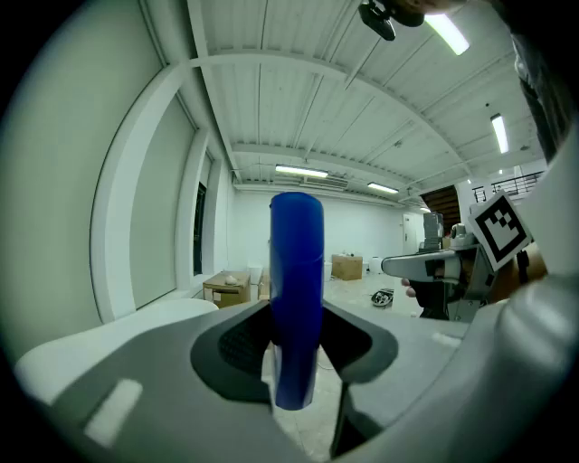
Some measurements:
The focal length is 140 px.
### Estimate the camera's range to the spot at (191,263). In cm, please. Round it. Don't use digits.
One hundred thirty-seven centimetres

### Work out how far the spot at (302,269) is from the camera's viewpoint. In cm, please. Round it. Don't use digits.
Eight centimetres

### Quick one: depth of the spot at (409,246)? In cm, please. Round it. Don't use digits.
Four hundred seventy-six centimetres

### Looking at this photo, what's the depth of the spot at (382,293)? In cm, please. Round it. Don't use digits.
One hundred ninety centimetres

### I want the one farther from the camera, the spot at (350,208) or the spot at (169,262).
The spot at (350,208)

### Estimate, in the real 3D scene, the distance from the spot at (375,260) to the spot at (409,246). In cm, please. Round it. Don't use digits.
Two hundred forty-nine centimetres

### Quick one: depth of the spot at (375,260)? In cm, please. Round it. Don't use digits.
Three hundred ninety-four centimetres

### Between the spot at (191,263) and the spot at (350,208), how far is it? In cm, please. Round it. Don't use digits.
Four hundred forty-two centimetres

